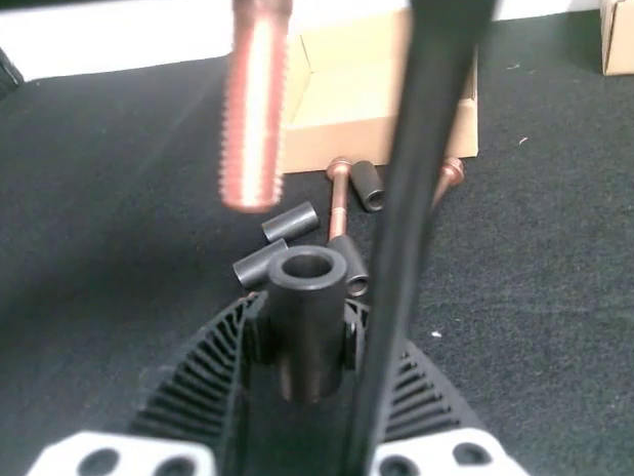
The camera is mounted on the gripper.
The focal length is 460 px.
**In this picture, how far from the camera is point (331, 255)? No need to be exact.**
0.11 m

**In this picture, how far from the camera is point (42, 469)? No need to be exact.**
0.07 m

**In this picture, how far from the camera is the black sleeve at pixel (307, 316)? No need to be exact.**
0.10 m

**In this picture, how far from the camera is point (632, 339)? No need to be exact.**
0.19 m

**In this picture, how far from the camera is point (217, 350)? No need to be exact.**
0.10 m

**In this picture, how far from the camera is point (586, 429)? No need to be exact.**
0.17 m

